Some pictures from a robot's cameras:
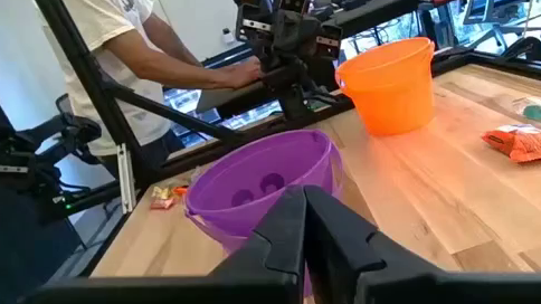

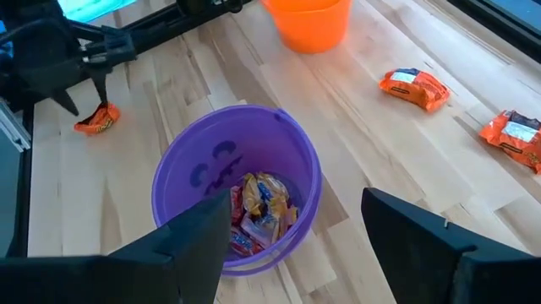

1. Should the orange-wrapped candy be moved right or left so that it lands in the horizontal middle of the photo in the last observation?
left
